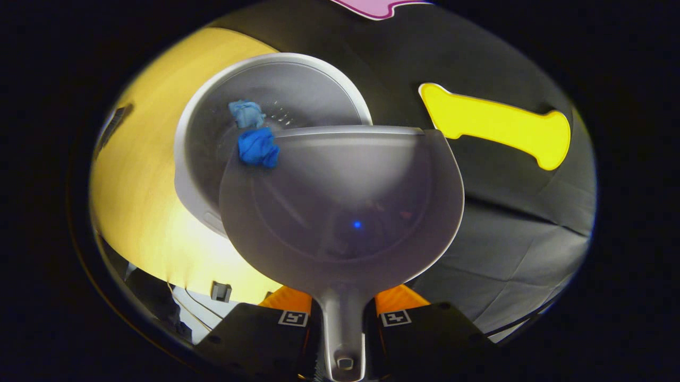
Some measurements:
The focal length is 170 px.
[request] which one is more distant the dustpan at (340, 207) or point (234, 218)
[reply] The dustpan at (340, 207).
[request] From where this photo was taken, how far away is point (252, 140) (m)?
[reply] About 0.136 meters.
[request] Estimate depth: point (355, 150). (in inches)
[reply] About 6.2 inches.
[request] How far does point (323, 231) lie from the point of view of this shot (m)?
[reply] About 0.151 meters.
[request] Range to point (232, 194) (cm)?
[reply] About 12.9 centimeters.
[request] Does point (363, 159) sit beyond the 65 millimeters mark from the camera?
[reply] Yes.
